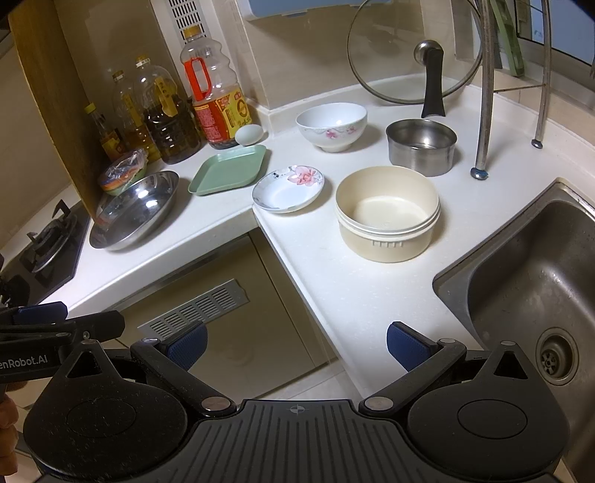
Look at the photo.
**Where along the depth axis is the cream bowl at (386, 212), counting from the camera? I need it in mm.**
roughly 336 mm

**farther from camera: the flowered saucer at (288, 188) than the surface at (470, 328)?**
yep

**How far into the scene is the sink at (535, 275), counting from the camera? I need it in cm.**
roughly 27.9 cm

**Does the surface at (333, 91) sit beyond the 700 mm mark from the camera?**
nope

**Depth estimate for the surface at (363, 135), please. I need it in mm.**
roughly 488 mm

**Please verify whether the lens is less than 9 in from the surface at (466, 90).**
nope

